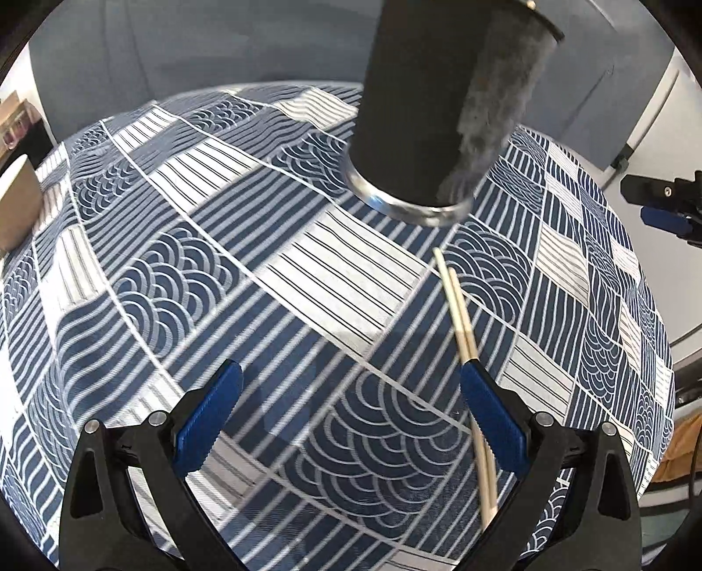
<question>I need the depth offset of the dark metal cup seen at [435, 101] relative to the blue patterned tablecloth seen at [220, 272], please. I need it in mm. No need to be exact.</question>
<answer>about -34 mm</answer>
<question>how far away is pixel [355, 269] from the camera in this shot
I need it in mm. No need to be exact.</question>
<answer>about 157 mm</answer>
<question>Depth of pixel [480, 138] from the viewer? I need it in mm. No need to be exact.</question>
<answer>about 122 mm</answer>
